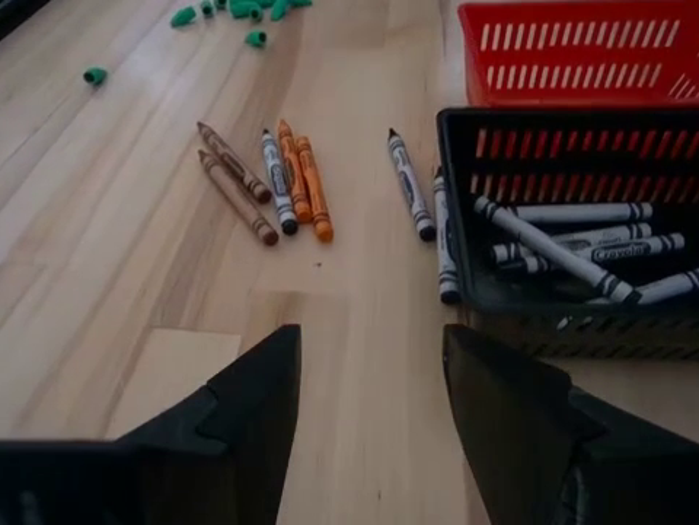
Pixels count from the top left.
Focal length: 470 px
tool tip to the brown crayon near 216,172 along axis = 18cm.
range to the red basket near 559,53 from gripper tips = 27cm.
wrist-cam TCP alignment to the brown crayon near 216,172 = 8cm to the left; 1cm up.
